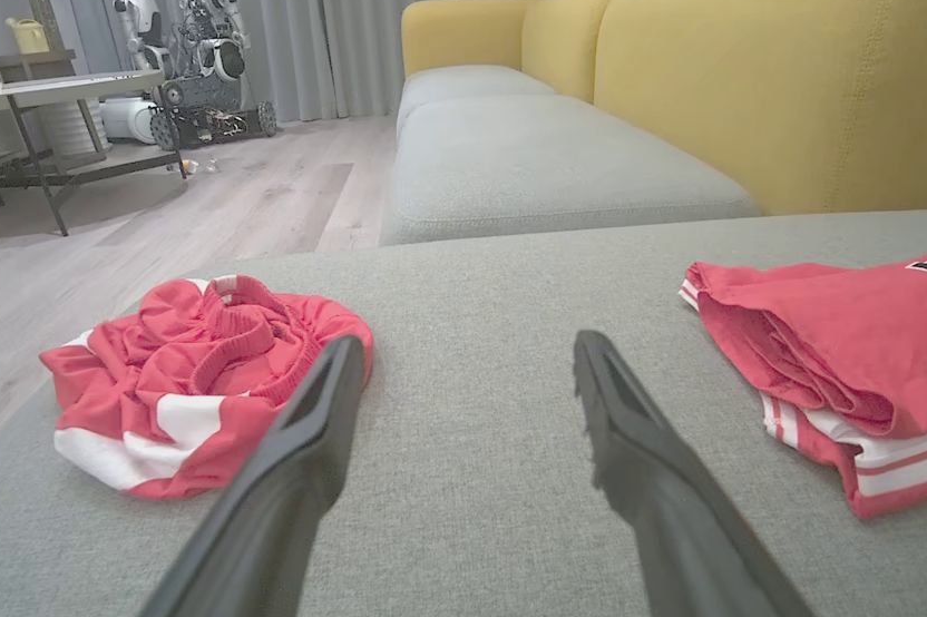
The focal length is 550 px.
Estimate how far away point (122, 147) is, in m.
3.06
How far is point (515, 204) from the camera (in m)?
0.78
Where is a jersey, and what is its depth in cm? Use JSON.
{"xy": [899, 344], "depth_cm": 28.7}
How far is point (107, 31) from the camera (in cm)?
337.0
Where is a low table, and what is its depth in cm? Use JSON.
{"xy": [29, 89], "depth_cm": 168.4}
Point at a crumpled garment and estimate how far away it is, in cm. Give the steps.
Location: (198, 378)
Edges: (64, 458), (335, 301)
Span in pixels = √((335 - 64)² + (458 - 301)²) = 313 px
Physical span ≈ 19.3 cm
Depth = focal length · physical span / span in pixels = 550 · 19.3 / 313 = 33.9 cm
